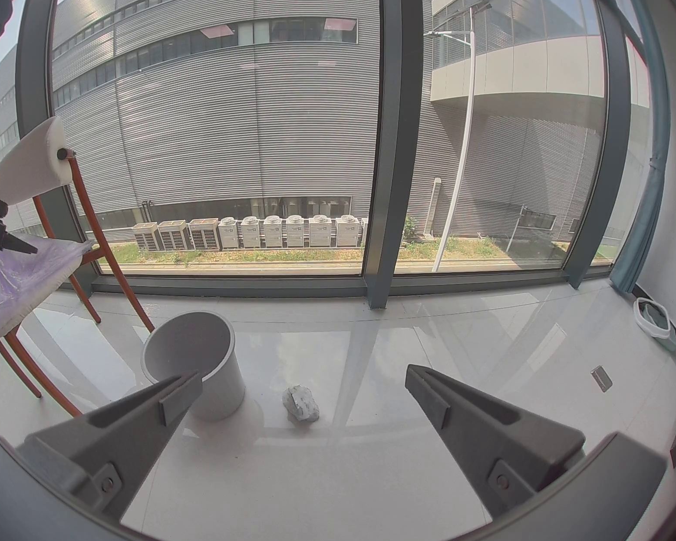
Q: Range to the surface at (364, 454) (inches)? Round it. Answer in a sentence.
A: The distance from the camera to the surface at (364, 454) is 19 inches.
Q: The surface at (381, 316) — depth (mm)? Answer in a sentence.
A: The depth of the surface at (381, 316) is 892 millimeters.
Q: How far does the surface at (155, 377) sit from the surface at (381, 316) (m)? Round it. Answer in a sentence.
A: The straight-line distance between the surface at (381, 316) and the surface at (155, 377) is 0.77 meters.
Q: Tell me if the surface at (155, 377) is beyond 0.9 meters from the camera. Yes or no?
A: No.
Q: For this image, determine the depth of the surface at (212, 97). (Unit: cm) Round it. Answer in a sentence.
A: From where the picture was taken, the surface at (212, 97) is about 55 centimeters away.
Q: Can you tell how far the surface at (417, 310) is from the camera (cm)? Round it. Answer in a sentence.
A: The depth of the surface at (417, 310) is 93 centimeters.
